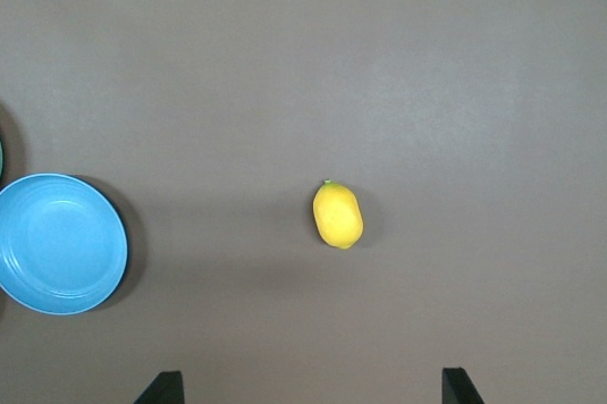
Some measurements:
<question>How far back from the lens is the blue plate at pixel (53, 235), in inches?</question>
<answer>24.0 inches</answer>
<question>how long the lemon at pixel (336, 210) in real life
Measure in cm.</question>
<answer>9.3 centimetres</answer>
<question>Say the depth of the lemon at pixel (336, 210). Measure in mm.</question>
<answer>549 millimetres</answer>
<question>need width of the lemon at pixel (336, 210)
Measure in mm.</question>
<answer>58 millimetres</answer>
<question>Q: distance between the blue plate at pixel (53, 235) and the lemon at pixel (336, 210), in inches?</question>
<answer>15.8 inches</answer>
